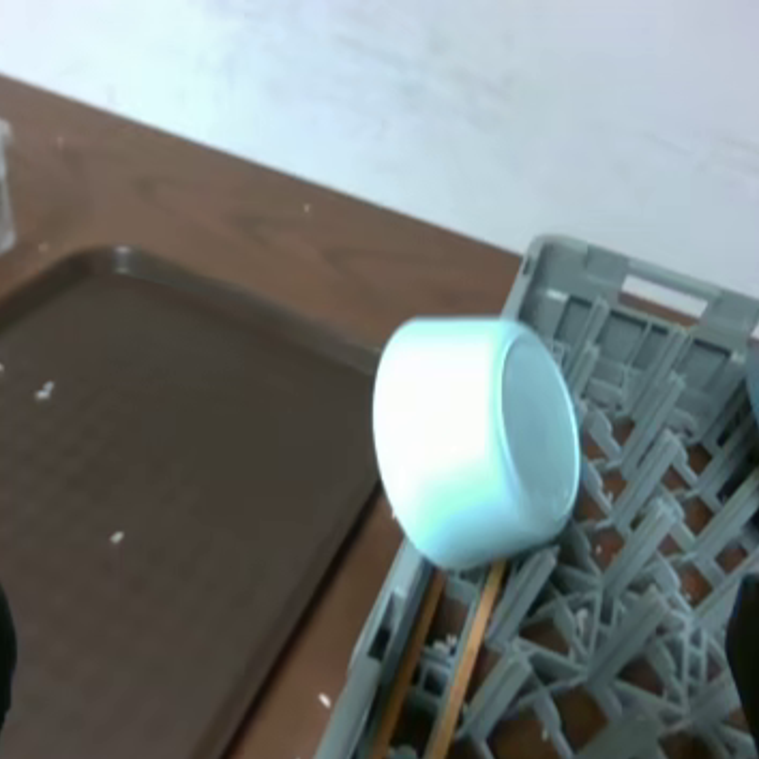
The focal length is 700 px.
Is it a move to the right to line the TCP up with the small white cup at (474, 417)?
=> Yes.
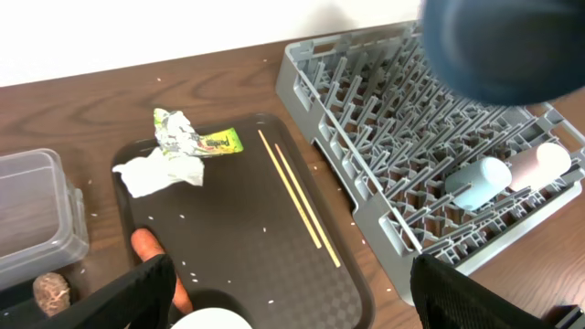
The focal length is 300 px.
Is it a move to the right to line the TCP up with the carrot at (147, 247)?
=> No.
